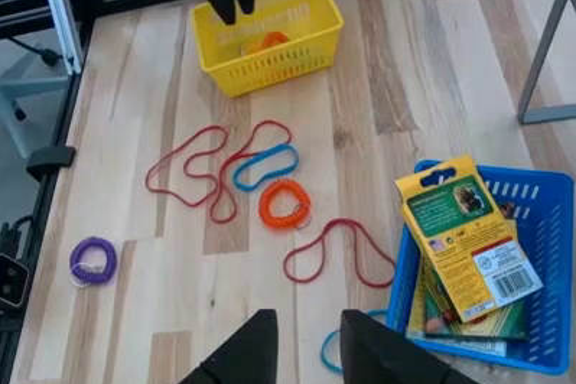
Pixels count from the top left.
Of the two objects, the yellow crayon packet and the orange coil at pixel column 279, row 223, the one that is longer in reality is the yellow crayon packet.
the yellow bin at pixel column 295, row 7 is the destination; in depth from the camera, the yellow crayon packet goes farther
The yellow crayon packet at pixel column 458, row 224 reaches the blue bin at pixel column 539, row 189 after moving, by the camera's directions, 6.9 cm to the right, 2.8 cm up and 1.3 cm forward.
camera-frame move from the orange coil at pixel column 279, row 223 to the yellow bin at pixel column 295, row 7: 2.3 cm to the right, 26.2 cm up and 11.1 cm forward
